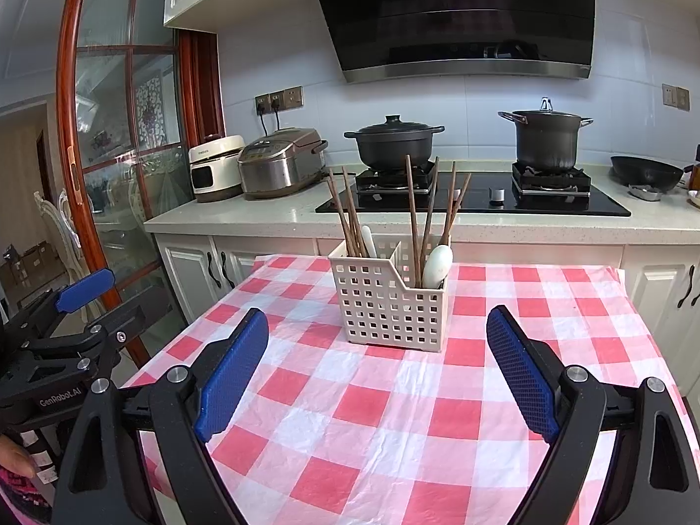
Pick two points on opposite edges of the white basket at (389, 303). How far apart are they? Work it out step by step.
True size ~ 15.8 cm
Edges: (388, 235), (388, 345)
Size in the image = 345 - 235 = 110 px
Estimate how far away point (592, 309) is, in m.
0.413
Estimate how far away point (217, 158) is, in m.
1.016
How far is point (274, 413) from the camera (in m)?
0.311
